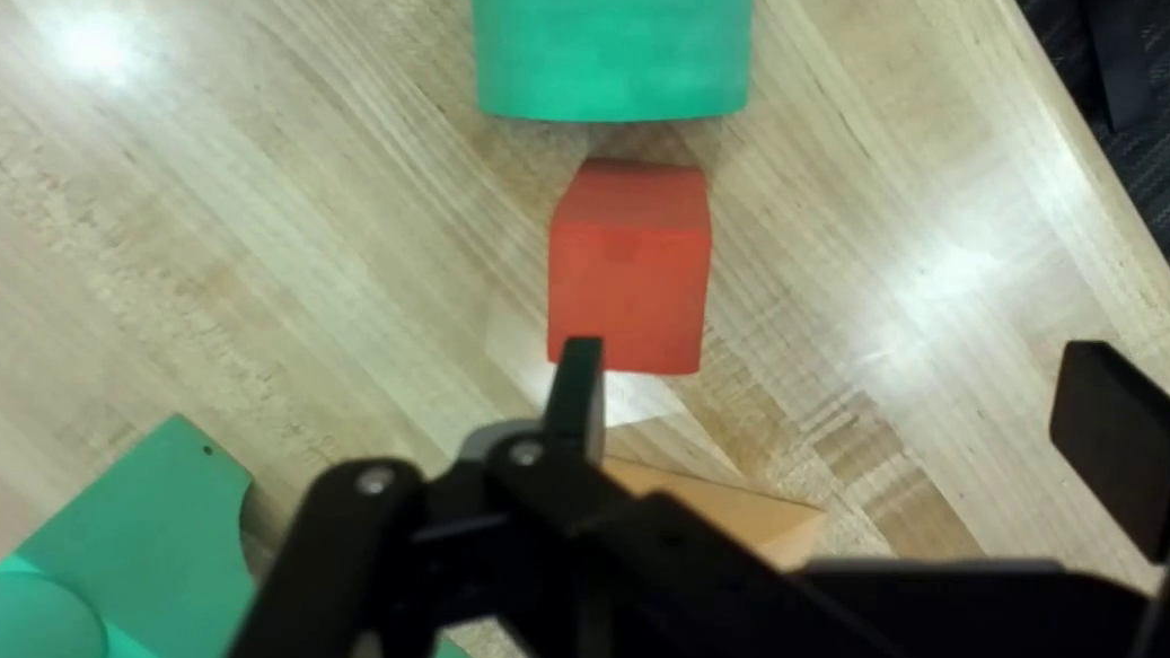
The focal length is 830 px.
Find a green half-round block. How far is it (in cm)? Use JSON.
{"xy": [610, 46], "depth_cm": 21.0}
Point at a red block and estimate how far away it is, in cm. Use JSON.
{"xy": [630, 240], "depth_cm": 18.6}
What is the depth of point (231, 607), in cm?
25.1
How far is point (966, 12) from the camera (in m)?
0.24
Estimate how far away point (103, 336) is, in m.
0.28
